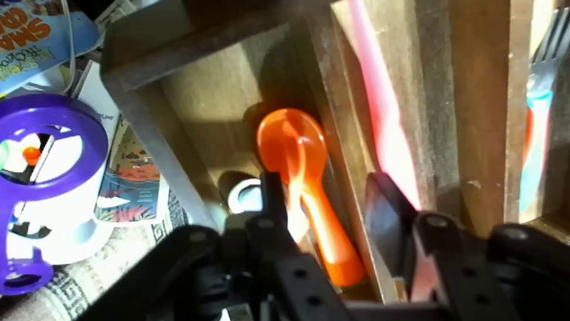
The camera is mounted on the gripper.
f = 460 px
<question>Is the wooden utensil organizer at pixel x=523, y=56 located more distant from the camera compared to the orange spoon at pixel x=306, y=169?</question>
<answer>No</answer>
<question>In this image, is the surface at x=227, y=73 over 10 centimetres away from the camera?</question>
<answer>Yes</answer>
